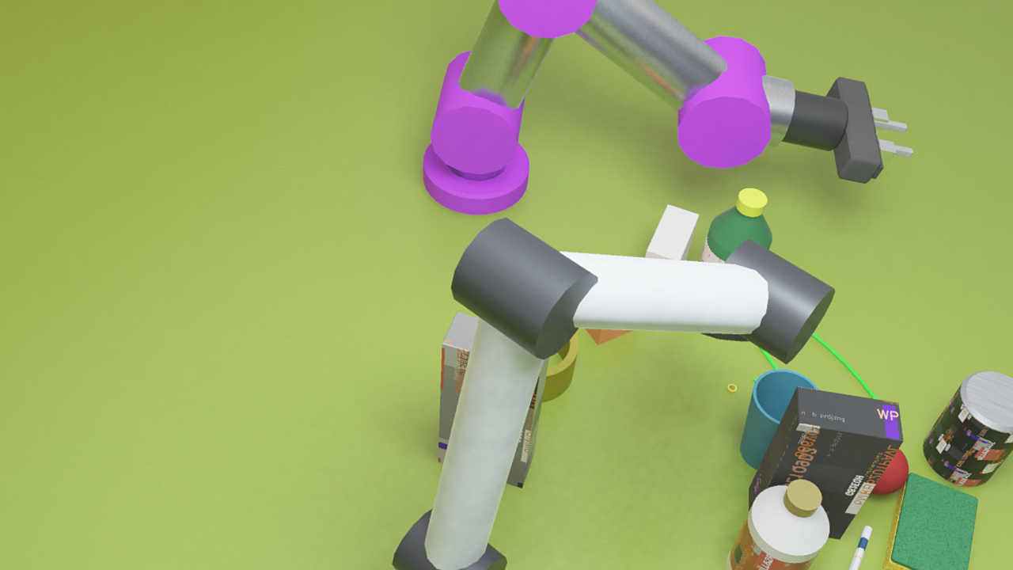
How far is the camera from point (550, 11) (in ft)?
3.513

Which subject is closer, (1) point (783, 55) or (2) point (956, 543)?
(2) point (956, 543)

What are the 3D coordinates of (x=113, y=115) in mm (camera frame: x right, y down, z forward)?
(-521, -225, 1370)

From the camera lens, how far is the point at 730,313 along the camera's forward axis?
0.710 meters

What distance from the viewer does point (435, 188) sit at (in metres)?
1.282

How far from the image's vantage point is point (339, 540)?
3.242ft

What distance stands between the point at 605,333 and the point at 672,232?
5.47 inches

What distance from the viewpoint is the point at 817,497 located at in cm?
88.8

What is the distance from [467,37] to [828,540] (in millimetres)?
889

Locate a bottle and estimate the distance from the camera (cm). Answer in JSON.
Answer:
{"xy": [781, 530], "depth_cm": 89.9}

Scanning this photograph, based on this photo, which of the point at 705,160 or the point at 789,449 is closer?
the point at 789,449

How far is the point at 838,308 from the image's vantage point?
1.229 meters

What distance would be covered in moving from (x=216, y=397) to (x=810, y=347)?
662mm

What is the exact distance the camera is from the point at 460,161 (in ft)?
4.064

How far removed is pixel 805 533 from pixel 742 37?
0.916m

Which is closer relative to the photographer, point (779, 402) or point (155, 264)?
point (779, 402)

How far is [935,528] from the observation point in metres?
1.006

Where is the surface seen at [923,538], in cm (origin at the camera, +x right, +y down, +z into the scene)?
(40.3, 24.5, 99.8)
